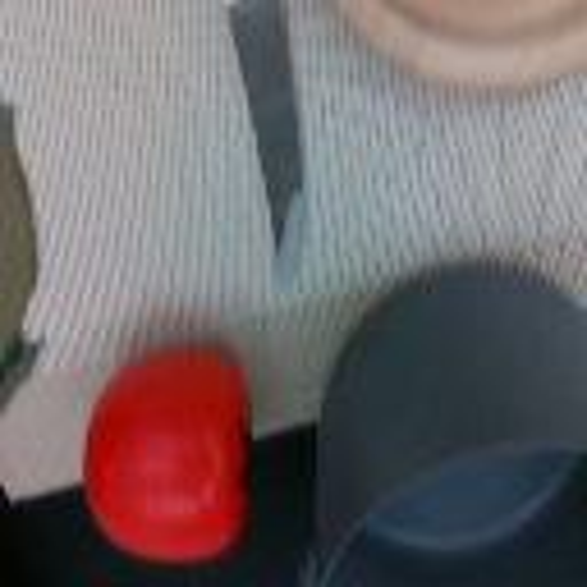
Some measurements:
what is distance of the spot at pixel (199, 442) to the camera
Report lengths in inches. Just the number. 7.1
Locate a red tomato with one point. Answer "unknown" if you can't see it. (167, 451)
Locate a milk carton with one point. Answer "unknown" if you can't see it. unknown
